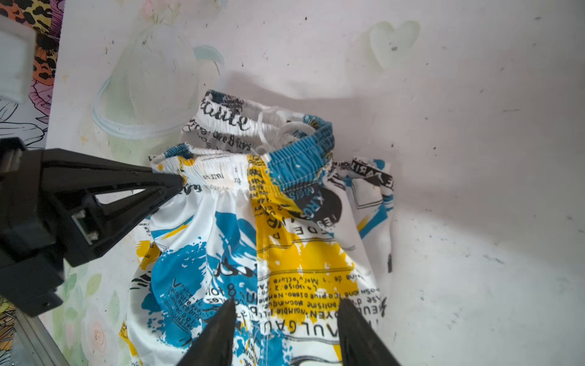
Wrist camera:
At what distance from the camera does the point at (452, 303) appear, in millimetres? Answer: 135 mm.
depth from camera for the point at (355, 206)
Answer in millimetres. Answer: 138 mm.
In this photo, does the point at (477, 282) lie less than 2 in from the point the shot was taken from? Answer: No.
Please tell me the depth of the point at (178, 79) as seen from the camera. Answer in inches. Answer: 9.8 in.
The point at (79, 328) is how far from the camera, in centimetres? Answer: 35.2 cm.
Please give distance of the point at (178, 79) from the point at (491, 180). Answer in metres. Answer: 0.312 m.
